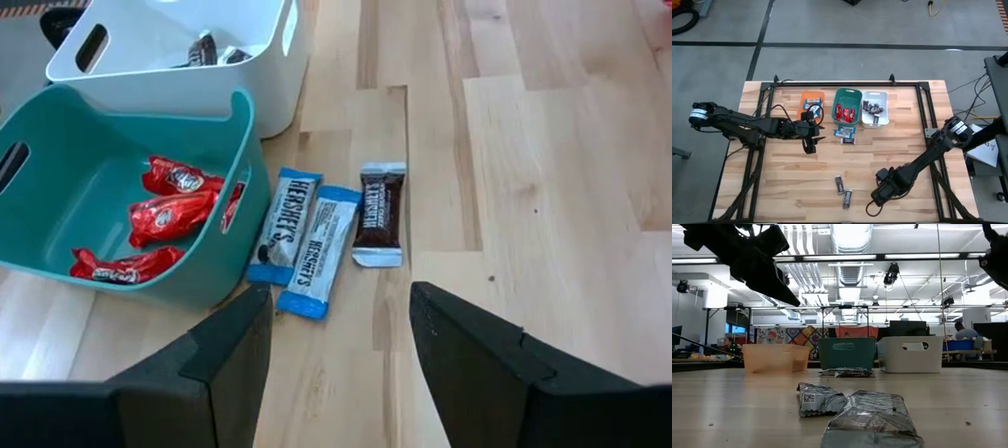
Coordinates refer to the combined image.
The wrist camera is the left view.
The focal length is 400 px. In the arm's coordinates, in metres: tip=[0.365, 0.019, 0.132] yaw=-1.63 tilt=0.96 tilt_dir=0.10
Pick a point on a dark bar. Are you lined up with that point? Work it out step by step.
Dark bar: pixel (380, 215)
Going straight down, the gripper lands at: (379, 399)
Gap right in the picture ≈ 0.012 m
Gap up in the picture ≈ 0.110 m
Picture right, in the arm's axes = (cos(yaw), sin(yaw)) = (cos(-1.63), sin(-1.63)) = (-0.059, -0.998)
Picture up, in the arm's axes = (-sin(yaw), cos(yaw)) = (0.998, -0.059)
Move = gap right * picture right + gap up * picture up = 0.012 * (-0.059, -0.998) + 0.110 * (0.998, -0.059) = (0.109, -0.018) m
Target = tip + move = (0.365, 0.019) + (0.109, -0.018) = (0.474, 0.001) m
Length of the move = sqrt(0.109^2 + (-0.018)^2) = 0.110 m
Lined up (within 0.02 m)? 0.110 >= 0.02, so no
